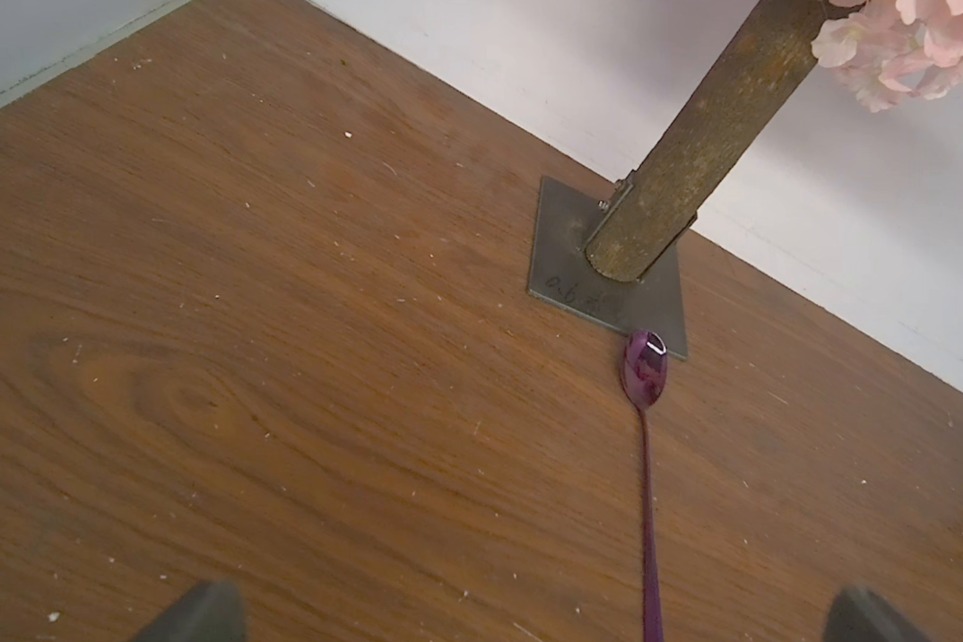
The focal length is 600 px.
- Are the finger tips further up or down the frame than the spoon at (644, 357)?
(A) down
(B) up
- A
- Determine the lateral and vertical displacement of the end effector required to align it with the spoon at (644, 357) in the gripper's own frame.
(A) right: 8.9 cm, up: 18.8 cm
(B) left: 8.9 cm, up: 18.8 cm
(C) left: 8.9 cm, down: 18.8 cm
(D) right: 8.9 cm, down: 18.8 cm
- D
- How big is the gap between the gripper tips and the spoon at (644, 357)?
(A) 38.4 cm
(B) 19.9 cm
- A
